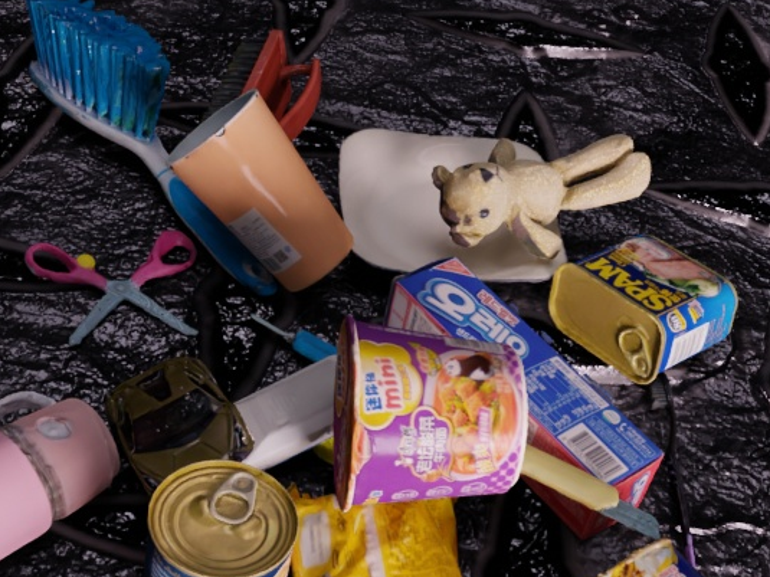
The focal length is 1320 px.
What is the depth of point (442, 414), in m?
0.693
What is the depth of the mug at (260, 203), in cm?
88.9
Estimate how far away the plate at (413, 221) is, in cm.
98.1
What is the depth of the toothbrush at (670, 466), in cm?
84.8
